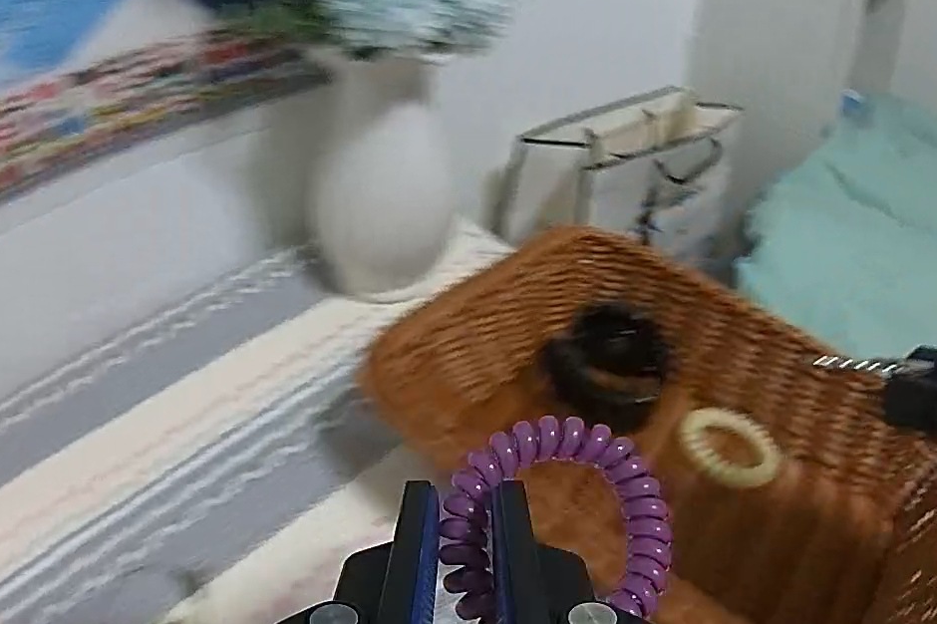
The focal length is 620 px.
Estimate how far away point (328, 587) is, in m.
0.256
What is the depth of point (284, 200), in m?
0.426
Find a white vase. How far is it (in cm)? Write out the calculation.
Location: (385, 196)
Opposite edges: (315, 178), (451, 180)
Span in the image = sqrt((451 - 315)^2 + (180 - 178)^2) = 136 px
True span ≈ 8.4 cm
Depth = focal length * true span / span in the image = 620 * 8.4 / 136 = 38.3 cm
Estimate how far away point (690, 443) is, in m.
0.287
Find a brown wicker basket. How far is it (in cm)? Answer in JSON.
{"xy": [850, 561], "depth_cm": 24.9}
